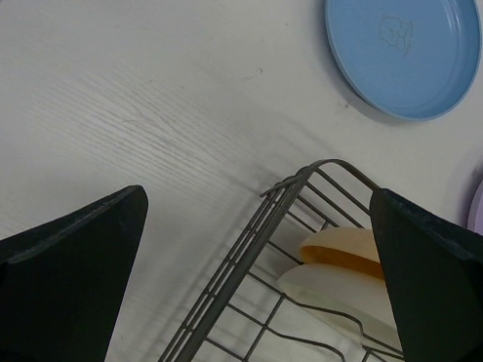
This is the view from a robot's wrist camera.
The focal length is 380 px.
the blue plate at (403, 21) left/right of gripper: Right.
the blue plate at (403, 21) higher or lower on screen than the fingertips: Higher.
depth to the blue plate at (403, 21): 41.1 cm.
